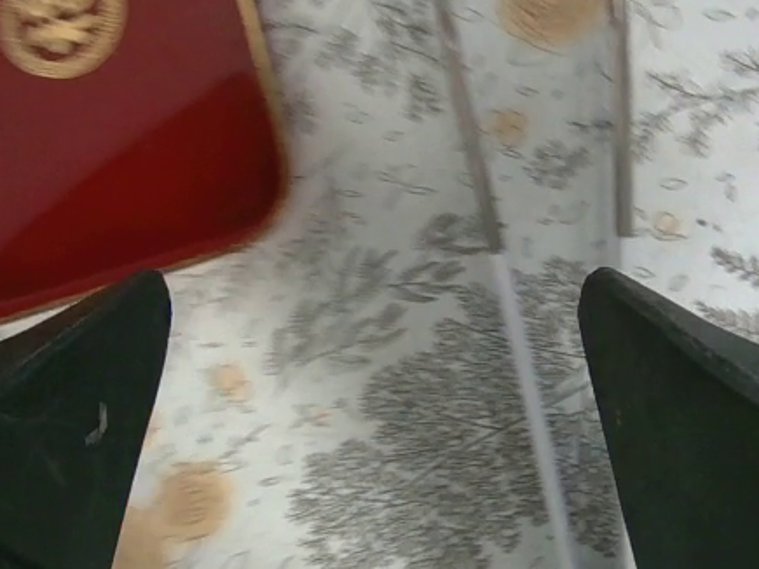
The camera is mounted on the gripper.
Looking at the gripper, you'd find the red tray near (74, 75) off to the left in this shot.
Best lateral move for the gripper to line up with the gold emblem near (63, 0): left.
